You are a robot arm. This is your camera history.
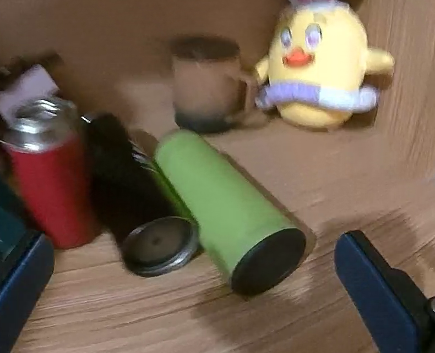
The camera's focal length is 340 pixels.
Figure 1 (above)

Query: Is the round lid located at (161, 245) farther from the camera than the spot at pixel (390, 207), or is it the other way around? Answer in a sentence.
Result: The spot at pixel (390, 207) sits farther back.
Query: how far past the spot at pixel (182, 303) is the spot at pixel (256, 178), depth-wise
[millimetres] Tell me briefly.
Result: Around 136 millimetres, I think.
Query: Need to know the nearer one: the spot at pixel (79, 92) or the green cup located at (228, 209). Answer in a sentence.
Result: It's the green cup located at (228, 209).
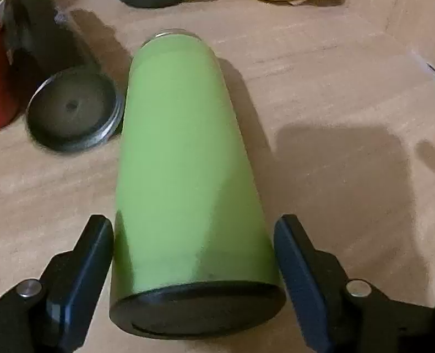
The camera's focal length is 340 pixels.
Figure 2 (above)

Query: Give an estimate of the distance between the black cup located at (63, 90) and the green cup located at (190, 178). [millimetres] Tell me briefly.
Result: approx 112 millimetres
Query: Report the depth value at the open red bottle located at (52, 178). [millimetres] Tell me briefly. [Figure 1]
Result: Maybe 236 millimetres.
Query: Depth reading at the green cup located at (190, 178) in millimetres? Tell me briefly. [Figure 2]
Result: Maybe 123 millimetres.
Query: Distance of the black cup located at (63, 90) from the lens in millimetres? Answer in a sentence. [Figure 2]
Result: I'd say 181 millimetres.
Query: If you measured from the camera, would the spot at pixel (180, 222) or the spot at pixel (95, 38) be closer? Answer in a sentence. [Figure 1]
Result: It looks like the spot at pixel (180, 222) is nearer.
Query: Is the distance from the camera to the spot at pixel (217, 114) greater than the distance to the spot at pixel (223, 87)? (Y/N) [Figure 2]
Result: N.
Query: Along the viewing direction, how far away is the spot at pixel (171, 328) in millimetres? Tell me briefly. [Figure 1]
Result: 230 millimetres from the camera.
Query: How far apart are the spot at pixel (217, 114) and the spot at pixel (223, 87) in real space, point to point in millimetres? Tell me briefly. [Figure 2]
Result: Roughly 35 millimetres.
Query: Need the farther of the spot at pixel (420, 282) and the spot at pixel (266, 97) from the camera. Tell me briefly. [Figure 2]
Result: The spot at pixel (266, 97), I'd say.
